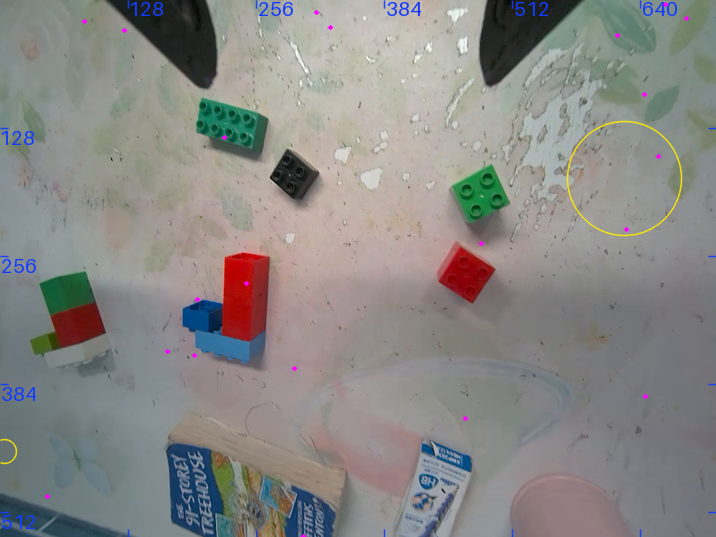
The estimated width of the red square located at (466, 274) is 3.6 cm.
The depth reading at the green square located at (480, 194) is 23.9 cm.
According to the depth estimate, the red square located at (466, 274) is 24.9 cm from the camera.
